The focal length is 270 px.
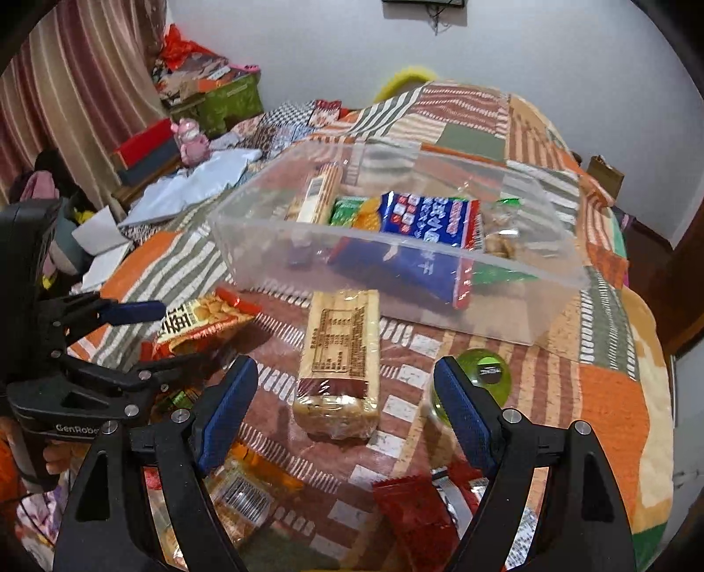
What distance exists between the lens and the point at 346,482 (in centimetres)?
12.6

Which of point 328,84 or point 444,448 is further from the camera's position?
point 328,84

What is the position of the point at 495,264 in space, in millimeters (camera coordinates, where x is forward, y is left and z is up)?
(130, -81, 15)

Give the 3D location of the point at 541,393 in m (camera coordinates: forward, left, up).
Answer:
(0.146, -0.140, -0.072)

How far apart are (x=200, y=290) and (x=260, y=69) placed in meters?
1.80

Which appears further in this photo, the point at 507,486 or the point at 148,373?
the point at 148,373

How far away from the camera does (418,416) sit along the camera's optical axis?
0.15m

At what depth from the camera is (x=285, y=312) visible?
8.12 inches

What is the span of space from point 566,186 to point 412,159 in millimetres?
225

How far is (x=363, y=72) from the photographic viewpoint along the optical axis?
1139 mm

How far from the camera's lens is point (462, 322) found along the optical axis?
0.18 meters

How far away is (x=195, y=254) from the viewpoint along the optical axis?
0.27 m

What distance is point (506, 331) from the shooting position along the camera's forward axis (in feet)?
0.55

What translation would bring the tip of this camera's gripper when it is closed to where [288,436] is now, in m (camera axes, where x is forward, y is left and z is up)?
(0.017, 0.035, -0.051)

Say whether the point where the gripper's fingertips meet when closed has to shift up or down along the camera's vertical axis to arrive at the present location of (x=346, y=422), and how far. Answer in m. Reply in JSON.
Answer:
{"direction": "down", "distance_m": 0.021}

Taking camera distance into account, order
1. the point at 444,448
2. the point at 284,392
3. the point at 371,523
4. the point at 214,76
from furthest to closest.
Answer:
1. the point at 214,76
2. the point at 284,392
3. the point at 444,448
4. the point at 371,523

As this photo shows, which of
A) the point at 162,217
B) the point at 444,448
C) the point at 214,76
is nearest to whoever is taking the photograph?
the point at 444,448

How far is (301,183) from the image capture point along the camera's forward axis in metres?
0.29

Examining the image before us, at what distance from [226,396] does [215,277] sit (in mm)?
188

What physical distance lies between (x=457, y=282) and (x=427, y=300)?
0.03 metres

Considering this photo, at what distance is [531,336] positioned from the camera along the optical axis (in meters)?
0.16

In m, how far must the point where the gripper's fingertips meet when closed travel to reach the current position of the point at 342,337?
0.01

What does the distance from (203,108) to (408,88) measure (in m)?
1.13

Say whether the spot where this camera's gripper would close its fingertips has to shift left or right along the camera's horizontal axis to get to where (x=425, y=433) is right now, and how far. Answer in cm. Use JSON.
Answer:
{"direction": "right", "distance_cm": 4.8}

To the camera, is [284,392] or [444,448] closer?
[444,448]

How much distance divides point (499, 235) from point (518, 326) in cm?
8.1

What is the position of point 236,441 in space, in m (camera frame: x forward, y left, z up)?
(0.140, 0.066, -0.092)
